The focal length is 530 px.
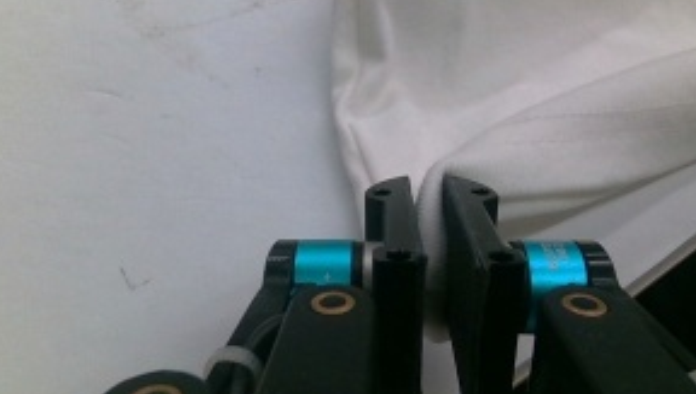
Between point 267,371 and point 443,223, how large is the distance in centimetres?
5.7

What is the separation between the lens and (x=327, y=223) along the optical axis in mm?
133

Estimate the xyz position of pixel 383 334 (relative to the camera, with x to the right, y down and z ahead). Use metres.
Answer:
(0.006, 0.022, 0.082)

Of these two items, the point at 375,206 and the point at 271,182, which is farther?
the point at 271,182

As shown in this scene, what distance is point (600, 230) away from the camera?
133mm

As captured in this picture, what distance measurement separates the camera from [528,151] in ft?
0.45

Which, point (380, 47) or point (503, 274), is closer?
point (503, 274)

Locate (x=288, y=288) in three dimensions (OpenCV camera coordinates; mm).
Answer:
(-9, 15, 86)

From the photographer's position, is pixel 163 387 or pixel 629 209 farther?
pixel 629 209

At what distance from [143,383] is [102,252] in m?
0.07

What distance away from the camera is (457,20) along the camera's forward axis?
0.17 metres

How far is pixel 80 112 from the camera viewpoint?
0.15 m

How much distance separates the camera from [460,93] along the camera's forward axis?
6.39 inches

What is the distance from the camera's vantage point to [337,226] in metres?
0.13

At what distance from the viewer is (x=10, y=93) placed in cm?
15.2

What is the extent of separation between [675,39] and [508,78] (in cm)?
7.3

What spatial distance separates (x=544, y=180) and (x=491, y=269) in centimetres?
6.2

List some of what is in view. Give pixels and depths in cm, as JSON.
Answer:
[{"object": "white fabric", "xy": [615, 47], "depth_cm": 17.9}]
